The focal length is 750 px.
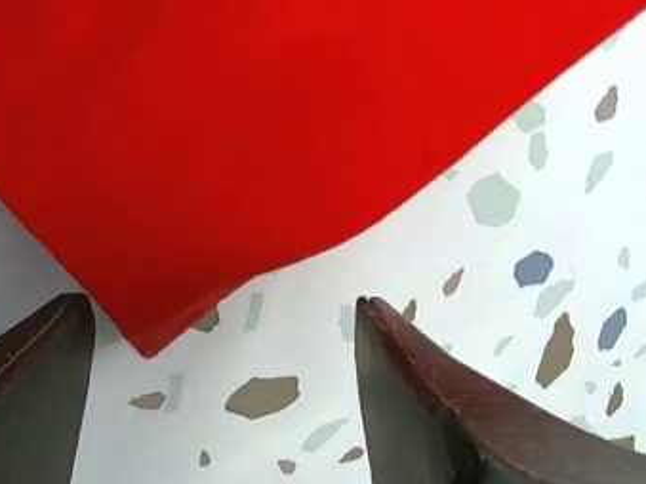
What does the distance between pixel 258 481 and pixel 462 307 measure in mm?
76

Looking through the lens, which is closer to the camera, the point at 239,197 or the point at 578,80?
the point at 239,197

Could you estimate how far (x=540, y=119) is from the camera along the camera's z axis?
21.2 cm

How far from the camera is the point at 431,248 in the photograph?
209mm

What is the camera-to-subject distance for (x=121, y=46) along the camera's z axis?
0.468 feet

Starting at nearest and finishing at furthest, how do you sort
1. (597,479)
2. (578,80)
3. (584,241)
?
(597,479) < (578,80) < (584,241)

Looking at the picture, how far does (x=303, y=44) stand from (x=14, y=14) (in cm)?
6.2

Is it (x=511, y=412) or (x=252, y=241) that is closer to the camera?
(x=511, y=412)

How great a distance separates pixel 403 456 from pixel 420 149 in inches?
4.05

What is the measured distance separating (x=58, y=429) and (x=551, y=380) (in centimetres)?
18.3

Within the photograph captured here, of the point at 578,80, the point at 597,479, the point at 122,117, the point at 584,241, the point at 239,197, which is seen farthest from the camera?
the point at 584,241

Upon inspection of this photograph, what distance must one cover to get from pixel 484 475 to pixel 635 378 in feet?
0.770

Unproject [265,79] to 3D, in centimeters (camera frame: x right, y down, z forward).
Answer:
(-1.3, -3.6, 16.1)

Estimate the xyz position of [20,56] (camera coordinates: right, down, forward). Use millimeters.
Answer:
(-57, -35, 134)

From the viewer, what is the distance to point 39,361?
108 millimetres

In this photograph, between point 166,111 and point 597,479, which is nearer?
point 597,479

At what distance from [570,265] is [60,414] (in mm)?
172

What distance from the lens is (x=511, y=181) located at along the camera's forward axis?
0.707 feet

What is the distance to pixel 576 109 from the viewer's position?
0.716ft

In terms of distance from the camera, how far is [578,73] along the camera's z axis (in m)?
0.214

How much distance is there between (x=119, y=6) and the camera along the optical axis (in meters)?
0.140

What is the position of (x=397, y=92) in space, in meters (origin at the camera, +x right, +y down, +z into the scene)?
(0.018, -0.036, 0.180)

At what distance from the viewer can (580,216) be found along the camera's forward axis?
0.773ft
